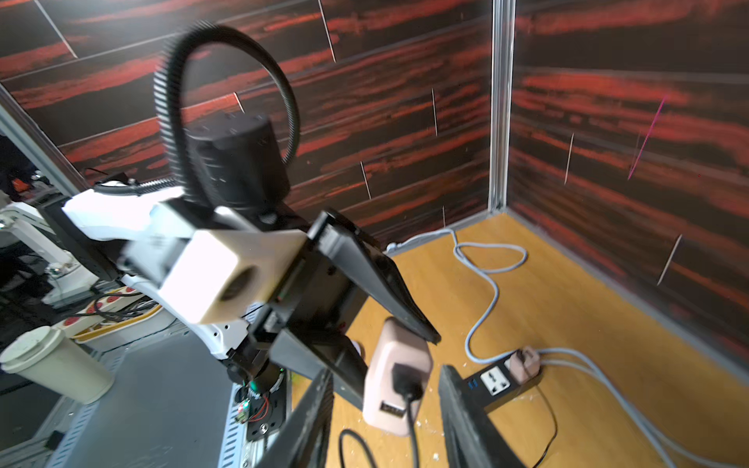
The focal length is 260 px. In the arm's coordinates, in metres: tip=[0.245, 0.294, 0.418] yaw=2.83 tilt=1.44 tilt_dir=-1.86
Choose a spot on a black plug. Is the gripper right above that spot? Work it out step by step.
Black plug: pixel (405, 383)
Going straight down, the gripper lands at: (402, 436)
Gap right in the image ≈ 0.006 m
Gap up in the image ≈ 0.014 m
Image right, in the arm's axes = (cos(yaw), sin(yaw)) = (cos(2.83), sin(2.83)) = (-0.952, 0.307)
Image up, in the arm's axes = (-sin(yaw), cos(yaw)) = (-0.307, -0.952)
Move = gap right × image right + gap up × image up = 0.006 × (-0.952, 0.307) + 0.014 × (-0.307, -0.952) = (-0.010, -0.011) m
New position = tip + move = (0.245, 0.294) + (-0.010, -0.011) = (0.235, 0.283) m
Length of the move = √((-0.010)² + (-0.011)²) = 0.015 m
Lined up (within 0.02 m)? 0.015 < 0.02, so yes
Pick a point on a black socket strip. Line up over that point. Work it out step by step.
Black socket strip: pixel (503, 381)
Going straight down, the gripper lands at: (402, 436)
Gap right in the image ≈ 0.127 m
Gap up in the image ≈ 0.182 m
Image right, in the arm's axes = (cos(yaw), sin(yaw)) = (cos(2.83), sin(2.83)) = (-0.952, 0.307)
Image up, in the arm's axes = (-sin(yaw), cos(yaw)) = (-0.307, -0.952)
Move = gap right × image right + gap up × image up = 0.127 × (-0.952, 0.307) + 0.182 × (-0.307, -0.952) = (-0.177, -0.134) m
New position = tip + move = (0.245, 0.294) + (-0.177, -0.134) = (0.068, 0.160) m
Length of the move = √((-0.177)² + (-0.134)²) = 0.222 m
Lined up already (within 0.02 m)? 0.222 ≥ 0.02, so no
